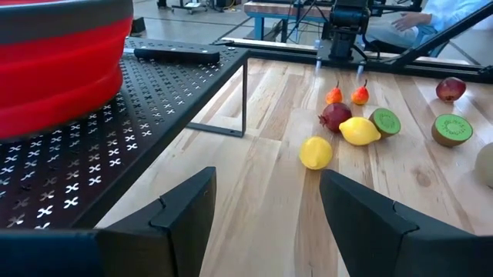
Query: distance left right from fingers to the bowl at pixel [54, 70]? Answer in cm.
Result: 12.1 centimeters left
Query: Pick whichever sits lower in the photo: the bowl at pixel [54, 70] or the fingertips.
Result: the fingertips
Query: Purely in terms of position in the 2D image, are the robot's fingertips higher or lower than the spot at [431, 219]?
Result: higher
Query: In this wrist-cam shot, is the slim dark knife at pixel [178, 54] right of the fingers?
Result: no
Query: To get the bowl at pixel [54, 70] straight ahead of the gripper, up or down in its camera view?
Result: up
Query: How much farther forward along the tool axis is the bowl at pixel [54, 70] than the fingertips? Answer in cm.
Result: 5.0 centimeters
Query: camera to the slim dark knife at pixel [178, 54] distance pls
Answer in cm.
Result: 28.9 centimeters
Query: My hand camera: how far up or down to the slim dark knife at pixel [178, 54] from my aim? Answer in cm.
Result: 5.1 centimeters up
